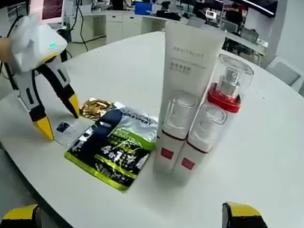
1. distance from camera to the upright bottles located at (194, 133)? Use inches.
6.1 inches
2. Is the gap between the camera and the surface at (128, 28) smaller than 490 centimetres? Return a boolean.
true
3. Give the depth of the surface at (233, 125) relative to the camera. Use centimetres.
32.6 centimetres
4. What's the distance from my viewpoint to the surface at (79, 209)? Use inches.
6.2 inches
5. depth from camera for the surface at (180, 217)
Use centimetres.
16.9 centimetres
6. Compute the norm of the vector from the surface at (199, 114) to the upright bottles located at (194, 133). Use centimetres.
2.0 centimetres
